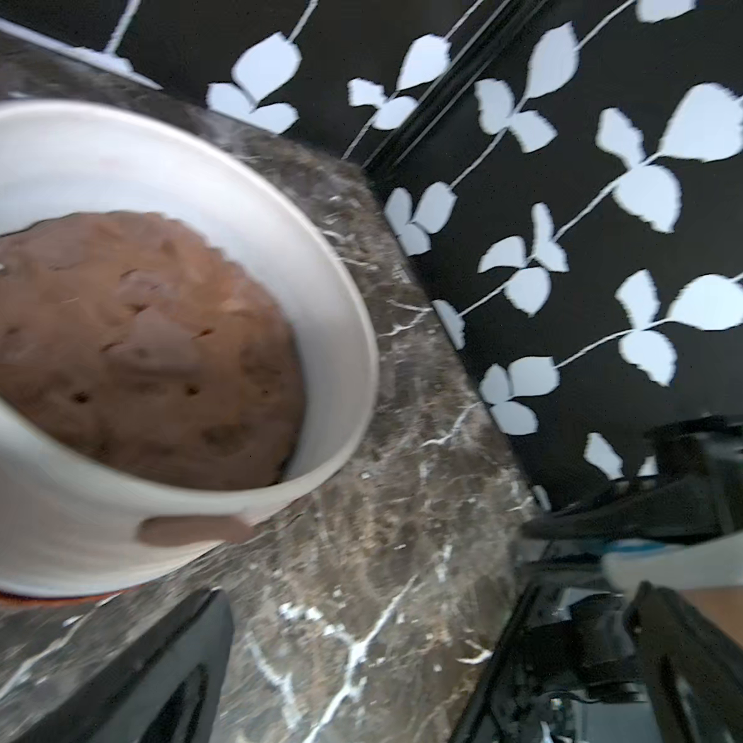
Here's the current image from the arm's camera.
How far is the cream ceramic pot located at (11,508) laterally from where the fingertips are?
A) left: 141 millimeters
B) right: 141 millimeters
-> A)
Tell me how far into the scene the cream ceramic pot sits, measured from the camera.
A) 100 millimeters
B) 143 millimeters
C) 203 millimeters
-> B)
